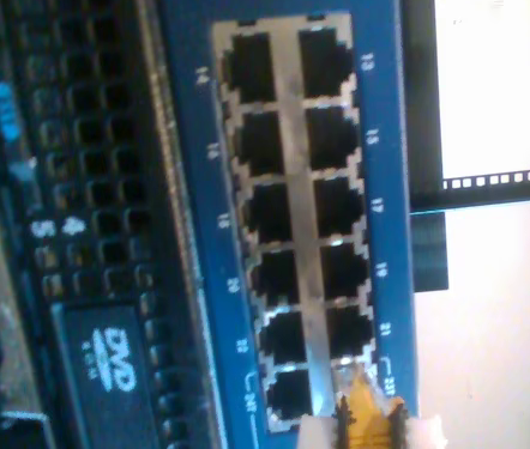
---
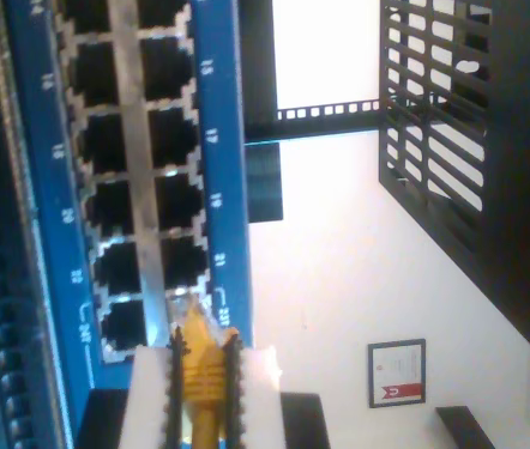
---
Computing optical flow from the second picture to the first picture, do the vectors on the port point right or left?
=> Right
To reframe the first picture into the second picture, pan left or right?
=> Right
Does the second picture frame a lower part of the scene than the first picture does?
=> Yes
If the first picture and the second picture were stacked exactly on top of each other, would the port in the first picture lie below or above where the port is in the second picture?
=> Below
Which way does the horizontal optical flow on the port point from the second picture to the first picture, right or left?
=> Right
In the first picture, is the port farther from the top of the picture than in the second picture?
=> Yes
